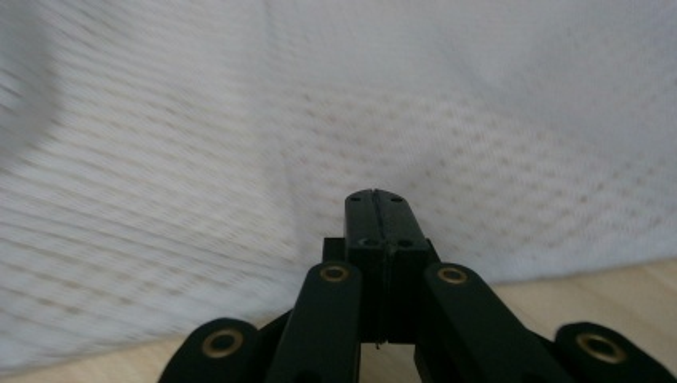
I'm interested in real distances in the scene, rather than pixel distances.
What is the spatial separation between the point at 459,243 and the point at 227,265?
0.311 feet

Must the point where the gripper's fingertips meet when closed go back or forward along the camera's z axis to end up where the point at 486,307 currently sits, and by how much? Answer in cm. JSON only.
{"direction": "back", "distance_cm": 5.1}

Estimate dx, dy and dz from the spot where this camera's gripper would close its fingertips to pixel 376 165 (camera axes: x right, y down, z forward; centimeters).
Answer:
(0.8, -1.8, 4.3)

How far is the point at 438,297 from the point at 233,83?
141 millimetres

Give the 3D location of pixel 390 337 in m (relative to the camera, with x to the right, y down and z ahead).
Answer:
(0.012, 0.034, 0.081)

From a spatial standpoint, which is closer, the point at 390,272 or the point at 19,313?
the point at 390,272

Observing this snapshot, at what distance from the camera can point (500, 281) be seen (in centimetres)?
14.0

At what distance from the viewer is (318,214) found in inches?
5.76

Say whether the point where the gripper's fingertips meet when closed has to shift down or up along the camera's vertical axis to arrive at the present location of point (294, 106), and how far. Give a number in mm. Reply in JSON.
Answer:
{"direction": "up", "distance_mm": 46}

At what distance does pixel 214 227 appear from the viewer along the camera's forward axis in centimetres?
14.1

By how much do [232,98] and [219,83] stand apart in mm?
11

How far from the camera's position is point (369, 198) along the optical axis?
11.3cm

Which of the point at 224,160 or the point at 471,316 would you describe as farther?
the point at 224,160

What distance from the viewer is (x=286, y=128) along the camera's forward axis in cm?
15.7

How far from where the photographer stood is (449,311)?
0.06 m

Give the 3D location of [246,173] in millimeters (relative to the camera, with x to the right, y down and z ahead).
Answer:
(-39, -8, 149)

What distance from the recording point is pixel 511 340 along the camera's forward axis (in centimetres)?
5.4

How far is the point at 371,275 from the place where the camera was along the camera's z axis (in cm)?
7.9

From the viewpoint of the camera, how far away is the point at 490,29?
7.34 inches

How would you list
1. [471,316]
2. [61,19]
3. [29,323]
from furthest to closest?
[61,19], [29,323], [471,316]

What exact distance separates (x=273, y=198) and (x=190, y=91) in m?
0.07

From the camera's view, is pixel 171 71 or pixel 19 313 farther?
pixel 171 71

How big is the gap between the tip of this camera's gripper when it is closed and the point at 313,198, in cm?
4.1

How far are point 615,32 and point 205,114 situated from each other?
0.22 meters

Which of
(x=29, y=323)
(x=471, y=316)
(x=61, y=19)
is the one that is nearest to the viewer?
(x=471, y=316)

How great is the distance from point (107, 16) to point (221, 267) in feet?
0.46

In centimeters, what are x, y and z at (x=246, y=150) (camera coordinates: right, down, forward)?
(-4.0, -1.8, 15.3)
